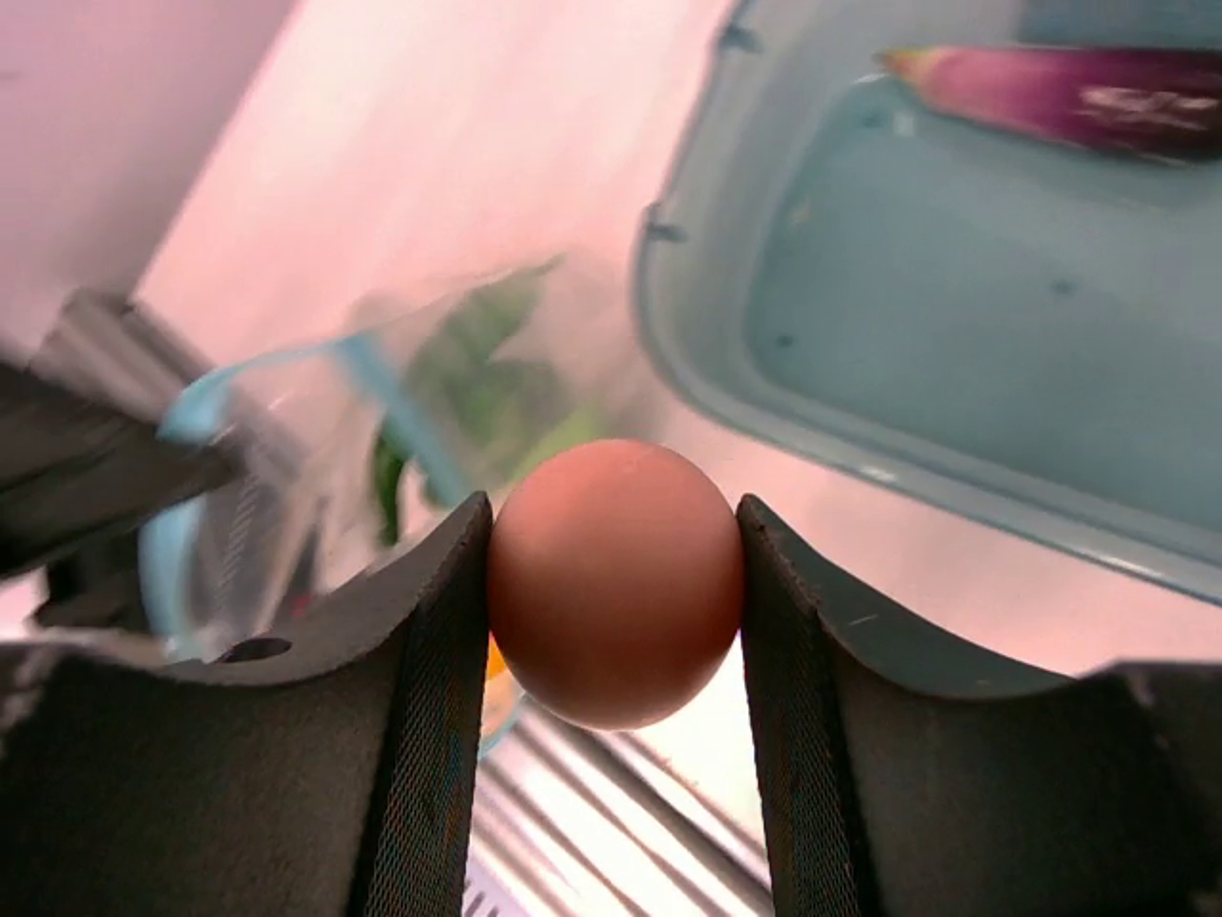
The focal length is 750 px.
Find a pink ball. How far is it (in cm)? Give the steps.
Location: (615, 583)
Endpoints: (615, 440), (615, 730)
Span in pixels = 730 - 440 = 290 px
Physical span: about 5.0 cm
Depth = focal length * physical span / span in pixels = 750 * 5.0 / 290 = 12.9 cm
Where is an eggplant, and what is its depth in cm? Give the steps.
Location: (1089, 92)
Endpoints: (1051, 140), (1053, 49)
Span in pixels = sqrt((1053 - 1051)^2 + (140 - 49)^2) = 91 px
Physical span: about 4.0 cm
Depth = focal length * physical span / span in pixels = 750 * 4.0 / 91 = 33.0 cm
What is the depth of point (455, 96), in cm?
50.6
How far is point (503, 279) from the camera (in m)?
0.469
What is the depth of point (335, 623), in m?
0.093
